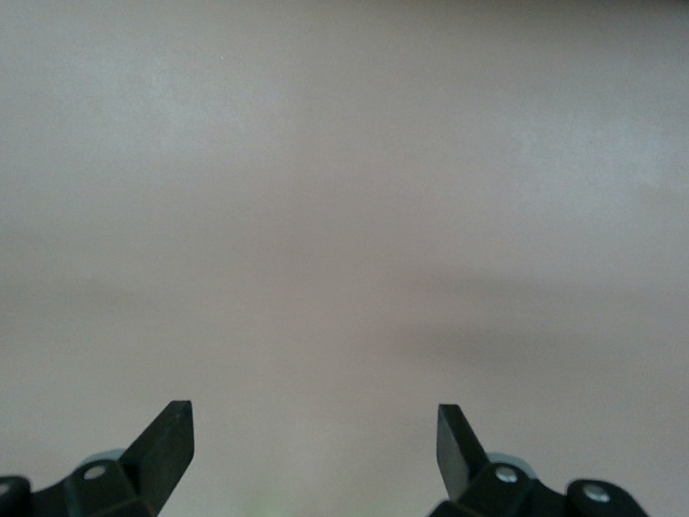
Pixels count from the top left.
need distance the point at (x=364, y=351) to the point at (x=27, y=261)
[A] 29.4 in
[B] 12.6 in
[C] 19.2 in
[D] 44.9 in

C

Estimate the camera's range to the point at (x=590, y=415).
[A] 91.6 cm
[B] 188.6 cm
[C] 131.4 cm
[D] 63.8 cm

D

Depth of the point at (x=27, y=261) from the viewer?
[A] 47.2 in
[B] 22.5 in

B

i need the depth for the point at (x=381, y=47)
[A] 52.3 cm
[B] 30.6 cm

A

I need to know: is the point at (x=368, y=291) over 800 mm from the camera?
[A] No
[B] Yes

A

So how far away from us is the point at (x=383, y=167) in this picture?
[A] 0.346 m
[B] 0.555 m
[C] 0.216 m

B

